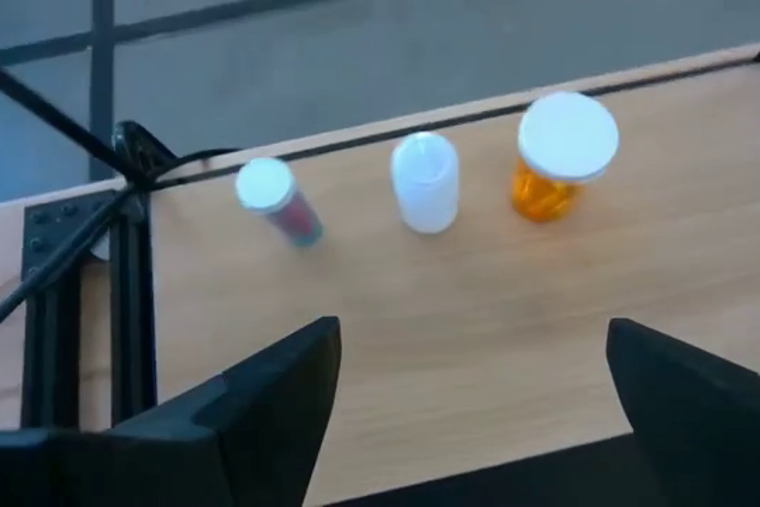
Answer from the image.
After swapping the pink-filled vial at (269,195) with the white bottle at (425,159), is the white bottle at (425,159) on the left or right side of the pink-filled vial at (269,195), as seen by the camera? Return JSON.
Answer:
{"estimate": "left"}
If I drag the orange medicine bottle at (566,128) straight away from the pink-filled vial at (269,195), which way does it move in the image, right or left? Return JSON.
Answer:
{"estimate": "right"}
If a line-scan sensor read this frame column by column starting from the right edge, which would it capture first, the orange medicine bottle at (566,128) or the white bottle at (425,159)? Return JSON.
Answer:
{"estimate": "the orange medicine bottle"}
